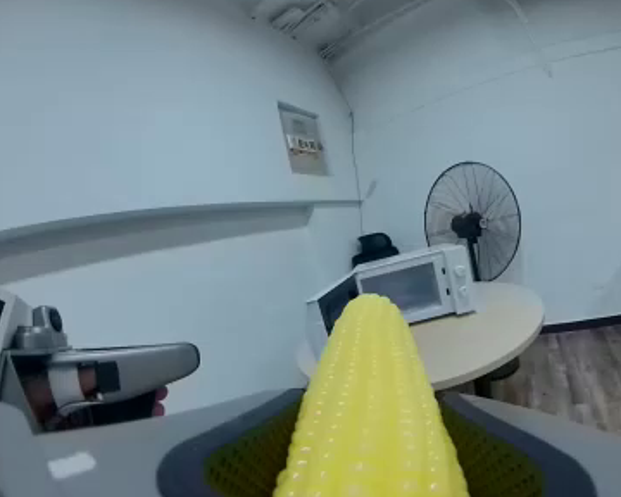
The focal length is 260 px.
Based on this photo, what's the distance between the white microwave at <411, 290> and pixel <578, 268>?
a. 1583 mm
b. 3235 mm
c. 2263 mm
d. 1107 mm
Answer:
a. 1583 mm
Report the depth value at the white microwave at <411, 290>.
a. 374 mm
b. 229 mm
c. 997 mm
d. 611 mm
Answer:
c. 997 mm
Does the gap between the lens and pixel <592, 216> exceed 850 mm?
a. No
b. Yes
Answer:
b. Yes
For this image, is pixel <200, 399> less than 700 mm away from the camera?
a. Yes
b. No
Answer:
b. No
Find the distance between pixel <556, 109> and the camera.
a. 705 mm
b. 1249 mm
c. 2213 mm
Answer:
b. 1249 mm
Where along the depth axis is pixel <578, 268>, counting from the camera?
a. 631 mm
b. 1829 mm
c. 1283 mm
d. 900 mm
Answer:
c. 1283 mm
